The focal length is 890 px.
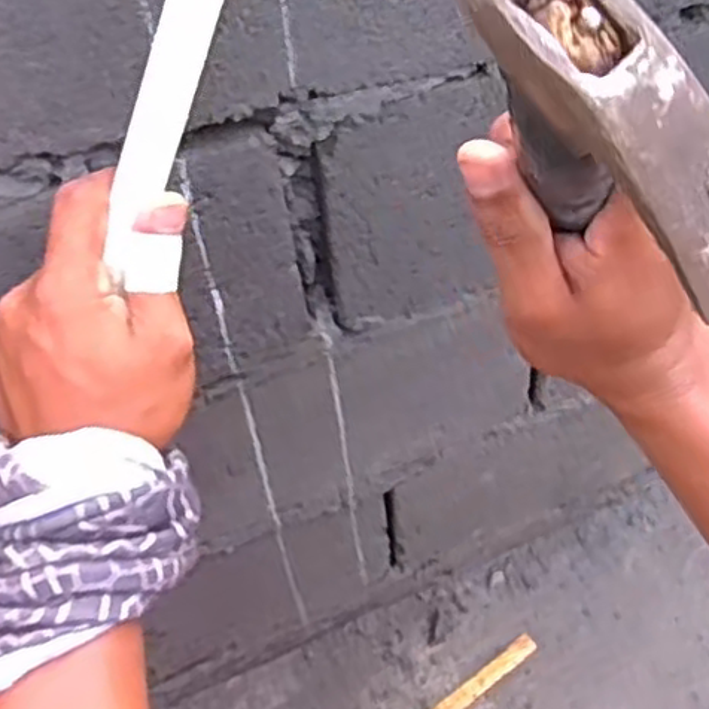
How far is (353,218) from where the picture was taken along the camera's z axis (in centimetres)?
55.6

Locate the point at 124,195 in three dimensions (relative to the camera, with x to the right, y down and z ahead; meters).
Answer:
(-0.099, -0.071, 0.403)

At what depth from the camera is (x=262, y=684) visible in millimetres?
979

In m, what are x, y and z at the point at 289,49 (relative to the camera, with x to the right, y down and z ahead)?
(-0.033, -0.155, 0.444)

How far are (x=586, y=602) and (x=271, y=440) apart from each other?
481 millimetres

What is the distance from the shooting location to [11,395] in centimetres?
40.8

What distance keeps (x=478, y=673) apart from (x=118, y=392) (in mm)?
681

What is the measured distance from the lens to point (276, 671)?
3.234 ft

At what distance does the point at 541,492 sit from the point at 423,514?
179 millimetres

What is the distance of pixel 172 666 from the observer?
895mm

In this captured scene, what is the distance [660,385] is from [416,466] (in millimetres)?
487

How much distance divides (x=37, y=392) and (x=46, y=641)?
9.7cm

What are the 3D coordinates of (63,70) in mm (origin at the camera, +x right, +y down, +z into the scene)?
(-131, -130, 415)

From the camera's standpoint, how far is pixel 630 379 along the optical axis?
0.33 metres

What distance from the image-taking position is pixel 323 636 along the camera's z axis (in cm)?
99.6

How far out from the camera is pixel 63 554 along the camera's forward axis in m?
0.38

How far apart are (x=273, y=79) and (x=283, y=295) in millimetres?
161

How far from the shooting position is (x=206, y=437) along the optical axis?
663 mm
